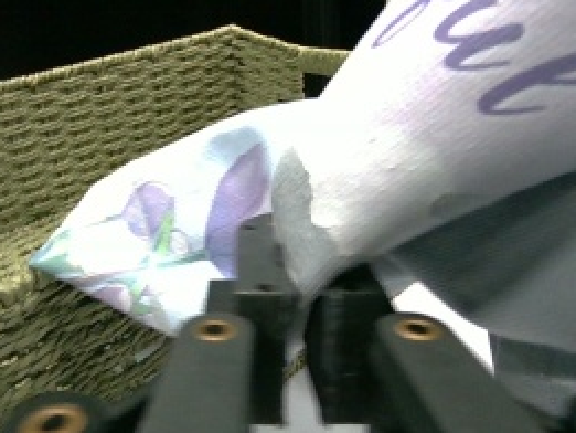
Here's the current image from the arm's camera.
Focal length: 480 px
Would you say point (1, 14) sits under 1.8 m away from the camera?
yes
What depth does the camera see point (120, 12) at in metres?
1.046 m
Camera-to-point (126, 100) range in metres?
0.393 m
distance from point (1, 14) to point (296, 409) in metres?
0.964 m
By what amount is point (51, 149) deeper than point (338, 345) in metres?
0.281 m
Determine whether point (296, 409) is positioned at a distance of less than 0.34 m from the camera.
yes
